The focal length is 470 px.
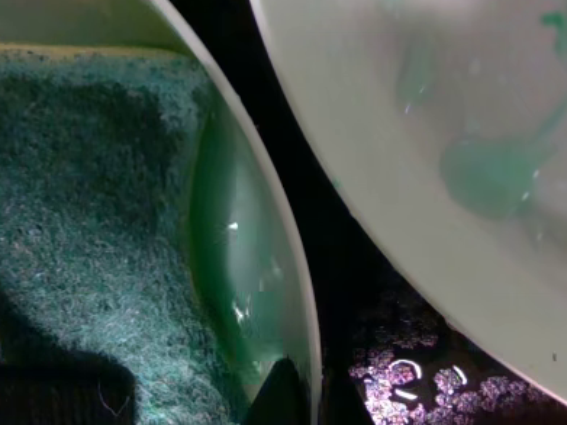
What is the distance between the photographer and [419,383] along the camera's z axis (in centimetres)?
9.8

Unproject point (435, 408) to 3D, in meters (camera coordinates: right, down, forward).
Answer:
(0.033, 0.042, 0.099)

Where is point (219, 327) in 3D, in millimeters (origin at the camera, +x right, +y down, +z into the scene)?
(-13, 24, 98)

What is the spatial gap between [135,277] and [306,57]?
56 mm

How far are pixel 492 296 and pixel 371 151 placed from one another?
0.104 ft

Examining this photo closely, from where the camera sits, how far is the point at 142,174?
0.300 feet

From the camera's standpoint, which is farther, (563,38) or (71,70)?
(71,70)

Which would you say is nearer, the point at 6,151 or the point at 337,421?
the point at 337,421

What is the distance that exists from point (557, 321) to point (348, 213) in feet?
0.134

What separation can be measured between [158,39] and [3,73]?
0.032 meters

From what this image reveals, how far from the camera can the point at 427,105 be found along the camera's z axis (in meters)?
0.077

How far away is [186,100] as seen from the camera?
3.33 inches

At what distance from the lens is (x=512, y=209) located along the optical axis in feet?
0.253

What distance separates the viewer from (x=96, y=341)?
10.5 centimetres

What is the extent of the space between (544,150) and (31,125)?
0.308ft

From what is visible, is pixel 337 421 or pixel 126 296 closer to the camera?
pixel 337 421

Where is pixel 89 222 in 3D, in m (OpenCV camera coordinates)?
(-0.039, 0.002, 0.097)

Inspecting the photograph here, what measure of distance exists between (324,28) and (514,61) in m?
0.030

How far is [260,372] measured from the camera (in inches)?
3.90

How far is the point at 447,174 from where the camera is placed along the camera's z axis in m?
0.078

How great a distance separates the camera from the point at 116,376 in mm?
107
